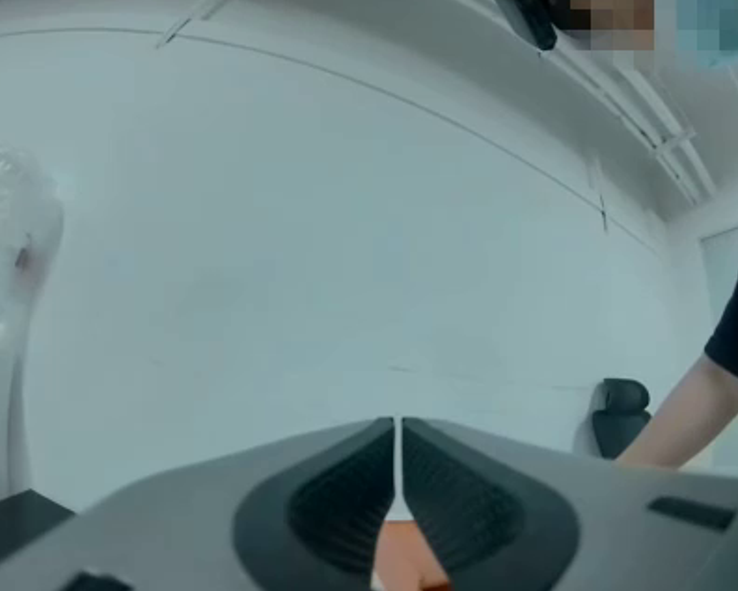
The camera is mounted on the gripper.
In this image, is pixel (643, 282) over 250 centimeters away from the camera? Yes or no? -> No
